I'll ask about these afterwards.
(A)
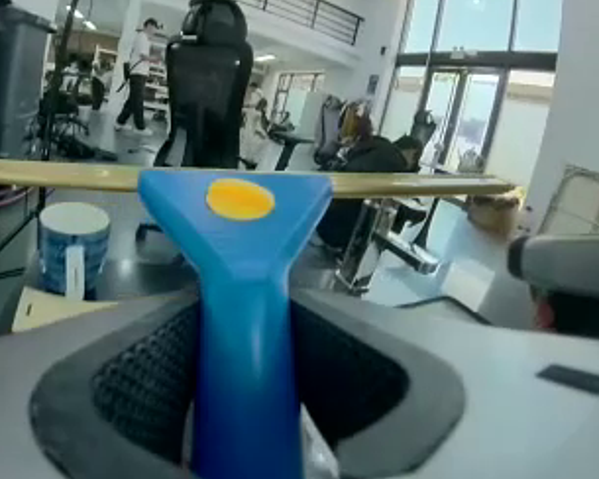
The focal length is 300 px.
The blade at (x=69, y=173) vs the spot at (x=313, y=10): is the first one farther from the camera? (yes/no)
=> No
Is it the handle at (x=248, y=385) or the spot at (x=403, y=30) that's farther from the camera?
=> The spot at (x=403, y=30), I'd say.
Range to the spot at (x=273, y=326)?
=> It's about 10 centimeters away.
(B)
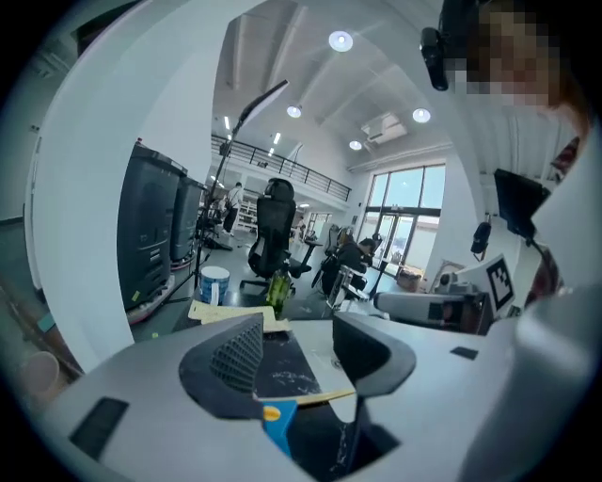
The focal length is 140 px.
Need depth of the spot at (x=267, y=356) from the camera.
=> Maybe 24 centimeters.
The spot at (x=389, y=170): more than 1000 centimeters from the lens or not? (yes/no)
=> No
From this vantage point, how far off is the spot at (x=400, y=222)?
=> Maybe 454 centimeters.
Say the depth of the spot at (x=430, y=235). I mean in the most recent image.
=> The camera is 349 centimeters from the spot at (x=430, y=235).
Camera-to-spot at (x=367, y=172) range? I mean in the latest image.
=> Roughly 569 centimeters.
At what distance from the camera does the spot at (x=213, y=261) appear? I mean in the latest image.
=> 194 centimeters from the camera.
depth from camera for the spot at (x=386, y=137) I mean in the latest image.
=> Roughly 399 centimeters.
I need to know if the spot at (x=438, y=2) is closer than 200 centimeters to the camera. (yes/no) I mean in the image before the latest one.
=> No
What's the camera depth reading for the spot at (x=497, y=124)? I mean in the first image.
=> That's 416 centimeters.
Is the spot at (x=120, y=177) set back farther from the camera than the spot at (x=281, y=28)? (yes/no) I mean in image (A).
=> No
